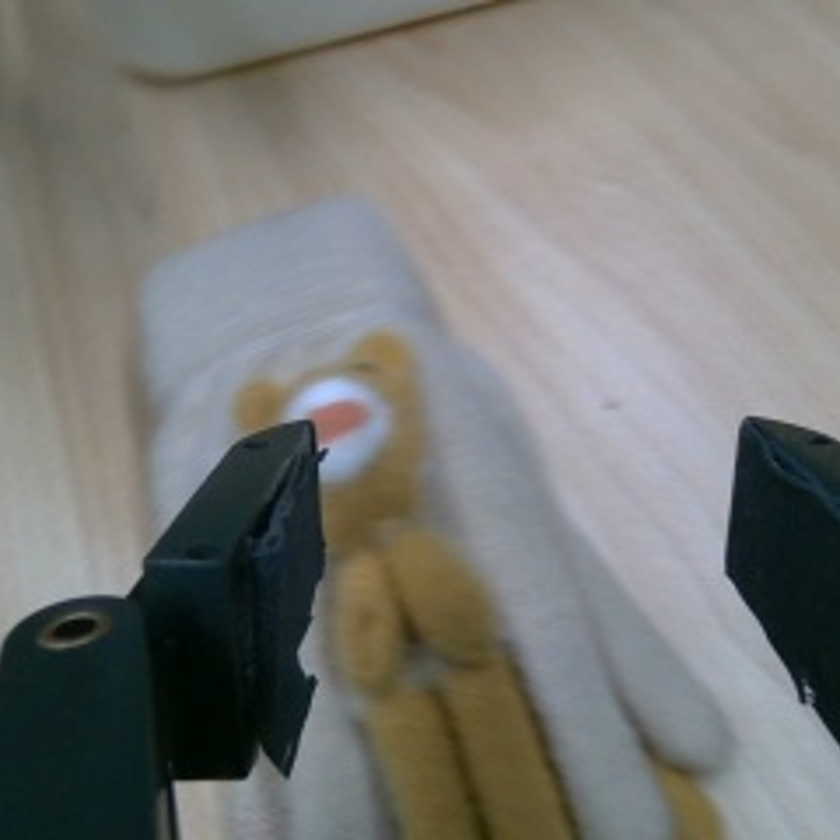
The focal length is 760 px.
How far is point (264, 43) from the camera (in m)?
0.301
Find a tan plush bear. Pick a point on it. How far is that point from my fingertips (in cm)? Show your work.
Where the fingertips would meet: pixel (521, 464), depth ≈ 11.2 cm
Tan plush bear: pixel (453, 729), depth ≈ 15.1 cm
Ahead = object depth - fingertip depth = 15.1 - 11.2 = 3.9 cm
Right of the fingertips ≈ -1.0 cm
Down from the fingertips ≈ 5.5 cm
Straight-line distance = √(ahead² + right² + down²) = √(3.9² + (-1.0)² + 5.5²) = 6.8 cm
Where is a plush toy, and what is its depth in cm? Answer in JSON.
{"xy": [516, 722], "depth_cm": 15.2}
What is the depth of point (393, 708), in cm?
15.1
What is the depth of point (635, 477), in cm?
21.4
